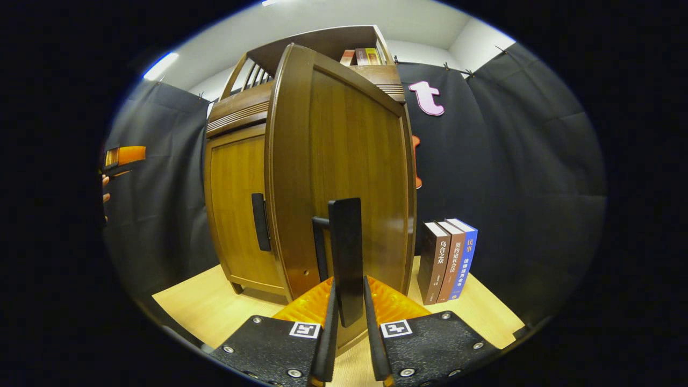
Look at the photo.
<question>When you look at this picture and think about how far things are from the camera, which would you say is nearer, the spot at pixel column 199, row 224 or the spot at pixel column 329, row 170? Reply in plain English.</question>
<answer>Going with the spot at pixel column 329, row 170.</answer>
<question>Which one is less deep in the scene, the spot at pixel column 322, row 166 or the spot at pixel column 490, row 231? Reply in plain English.</question>
<answer>The spot at pixel column 322, row 166 is nearer the lens.</answer>
<question>At what distance from the camera does the spot at pixel column 420, row 162 appear (cm)? Reply in plain English.</question>
<answer>Close to 76.6 centimetres.</answer>
<question>Report the depth value at the spot at pixel column 207, row 255. Use cm. Reply in plain English.</question>
<answer>It's about 81.4 centimetres away.</answer>
